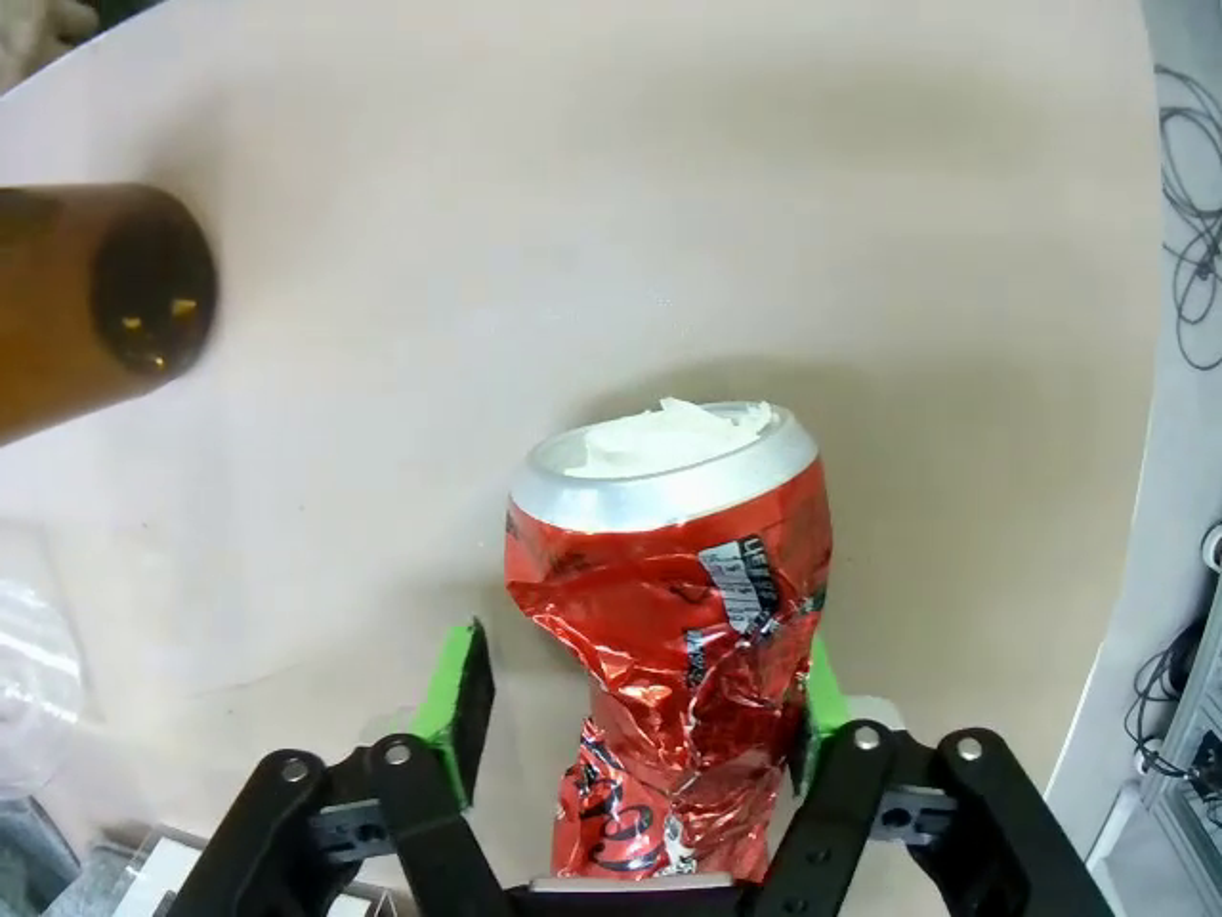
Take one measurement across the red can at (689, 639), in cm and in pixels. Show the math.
Real span ~ 4.2 cm
Endpoints: (554, 639), (814, 639)
Span in the image = 814 - 554 = 260 px
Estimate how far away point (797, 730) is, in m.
0.119
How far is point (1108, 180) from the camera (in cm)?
11.1
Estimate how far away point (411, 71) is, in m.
0.126
